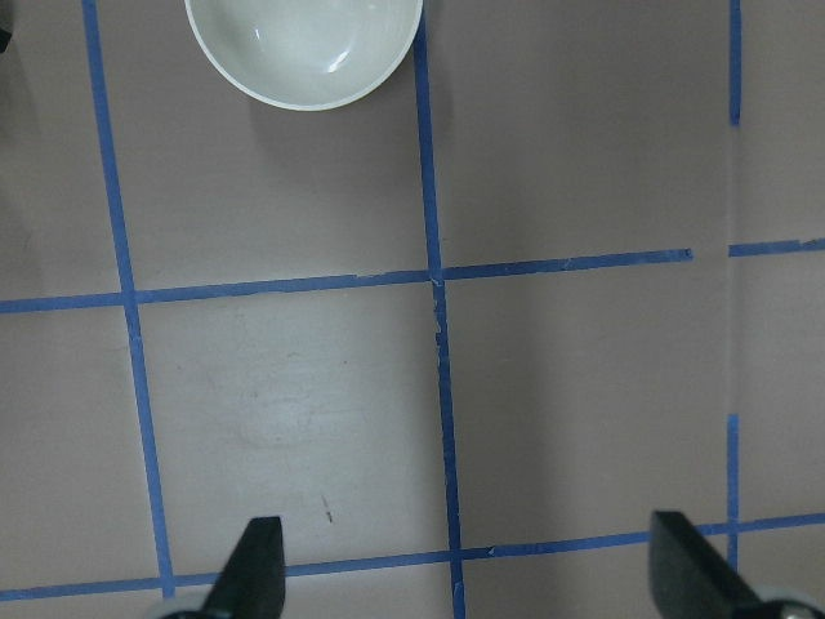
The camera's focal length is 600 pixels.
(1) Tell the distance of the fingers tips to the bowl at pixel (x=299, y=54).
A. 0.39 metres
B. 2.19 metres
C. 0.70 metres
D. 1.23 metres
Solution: A
